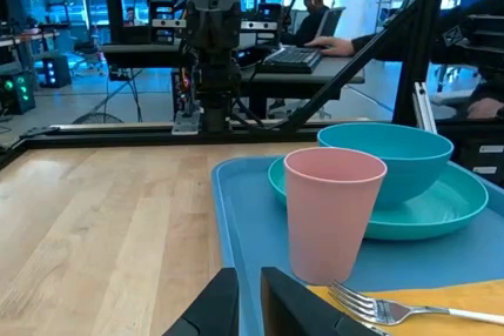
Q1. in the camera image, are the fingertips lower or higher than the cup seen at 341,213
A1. lower

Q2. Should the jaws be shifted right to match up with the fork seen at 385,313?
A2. yes

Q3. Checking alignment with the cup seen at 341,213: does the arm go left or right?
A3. right

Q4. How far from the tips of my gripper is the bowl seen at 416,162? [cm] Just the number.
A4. 36.9

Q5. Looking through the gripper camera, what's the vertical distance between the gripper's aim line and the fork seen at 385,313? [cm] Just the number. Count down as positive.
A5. 12.6

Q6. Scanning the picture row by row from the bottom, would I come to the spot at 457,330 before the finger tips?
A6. yes

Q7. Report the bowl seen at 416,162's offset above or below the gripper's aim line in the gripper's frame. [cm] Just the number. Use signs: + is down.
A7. 3.1

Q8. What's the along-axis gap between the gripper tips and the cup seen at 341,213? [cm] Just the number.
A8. 19.3

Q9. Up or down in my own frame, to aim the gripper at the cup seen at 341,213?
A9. down

